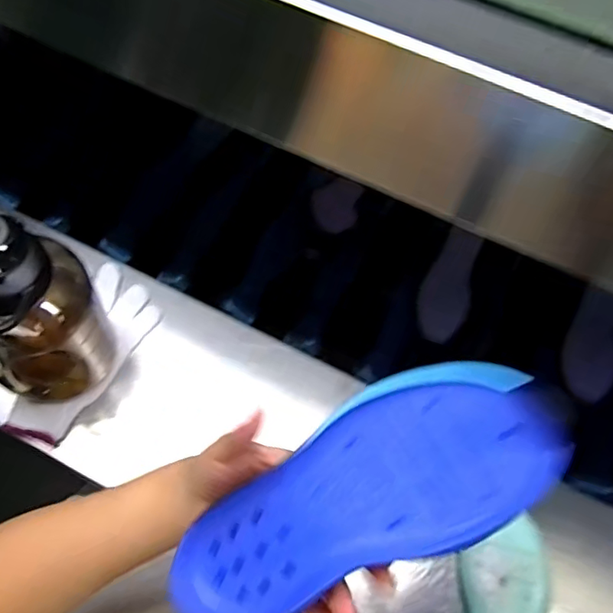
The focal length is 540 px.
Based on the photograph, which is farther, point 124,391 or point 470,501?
point 124,391

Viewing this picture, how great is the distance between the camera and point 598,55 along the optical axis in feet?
0.93

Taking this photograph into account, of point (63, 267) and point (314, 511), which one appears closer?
point (314, 511)

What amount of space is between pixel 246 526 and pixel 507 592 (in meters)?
0.36

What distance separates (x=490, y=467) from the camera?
0.861ft

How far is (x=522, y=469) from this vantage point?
0.835 ft

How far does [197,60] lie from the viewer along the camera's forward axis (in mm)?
528

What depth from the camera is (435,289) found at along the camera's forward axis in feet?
2.34

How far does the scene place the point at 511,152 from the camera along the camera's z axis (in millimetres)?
658

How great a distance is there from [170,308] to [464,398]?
1.401 ft

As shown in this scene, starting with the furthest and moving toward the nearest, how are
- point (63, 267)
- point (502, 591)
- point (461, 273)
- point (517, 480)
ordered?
point (461, 273)
point (502, 591)
point (63, 267)
point (517, 480)

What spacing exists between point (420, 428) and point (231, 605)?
0.14 metres

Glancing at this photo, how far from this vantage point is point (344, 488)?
0.28 metres

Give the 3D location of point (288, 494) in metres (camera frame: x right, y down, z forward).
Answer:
(-0.010, 0.103, 0.286)

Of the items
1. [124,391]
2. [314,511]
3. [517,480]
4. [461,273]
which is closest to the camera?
[517,480]

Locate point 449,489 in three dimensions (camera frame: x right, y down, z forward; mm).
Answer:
(69, 91, 268)

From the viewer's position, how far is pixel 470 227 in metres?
0.68

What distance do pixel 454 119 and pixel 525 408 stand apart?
480mm

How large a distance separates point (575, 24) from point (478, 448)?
0.22 meters

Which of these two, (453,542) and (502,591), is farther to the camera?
(502,591)

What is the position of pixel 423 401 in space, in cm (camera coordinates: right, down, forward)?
(5.9, 5.0, 28.1)

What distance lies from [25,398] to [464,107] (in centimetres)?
58.5

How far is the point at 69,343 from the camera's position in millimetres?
482
